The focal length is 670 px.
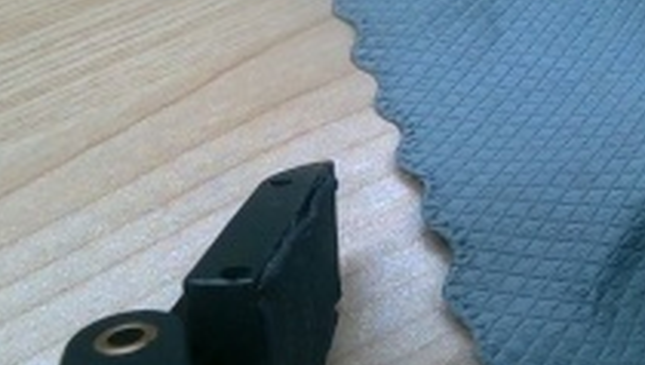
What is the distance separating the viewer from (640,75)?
0.111 metres

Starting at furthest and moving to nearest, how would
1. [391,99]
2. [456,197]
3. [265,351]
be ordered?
[391,99]
[456,197]
[265,351]

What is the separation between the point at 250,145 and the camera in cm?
12.7

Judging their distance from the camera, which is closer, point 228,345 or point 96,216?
point 228,345

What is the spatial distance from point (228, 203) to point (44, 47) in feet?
0.185

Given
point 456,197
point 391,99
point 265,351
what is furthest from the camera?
point 391,99

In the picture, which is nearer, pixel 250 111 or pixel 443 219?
pixel 443 219

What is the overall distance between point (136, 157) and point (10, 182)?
0.87 inches

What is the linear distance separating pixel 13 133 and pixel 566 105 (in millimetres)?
102

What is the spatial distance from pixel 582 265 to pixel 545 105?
31mm

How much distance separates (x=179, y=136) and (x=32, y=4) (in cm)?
5.1

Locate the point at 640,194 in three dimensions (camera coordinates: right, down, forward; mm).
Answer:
(48, 2, 95)

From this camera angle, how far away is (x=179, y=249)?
0.118 meters

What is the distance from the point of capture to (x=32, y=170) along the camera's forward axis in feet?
0.431

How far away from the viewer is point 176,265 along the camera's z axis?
117 millimetres

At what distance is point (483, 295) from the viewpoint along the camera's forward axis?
9.0cm

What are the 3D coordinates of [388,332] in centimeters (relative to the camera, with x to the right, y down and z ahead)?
(1.1, 2.4, 10.5)

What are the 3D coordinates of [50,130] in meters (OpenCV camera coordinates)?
(-0.049, -0.010, 0.135)

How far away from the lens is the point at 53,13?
152mm

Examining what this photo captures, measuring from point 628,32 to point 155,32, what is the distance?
0.312 feet

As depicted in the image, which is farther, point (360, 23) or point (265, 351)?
point (360, 23)

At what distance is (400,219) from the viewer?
4.25 inches

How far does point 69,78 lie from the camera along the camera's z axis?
0.142m
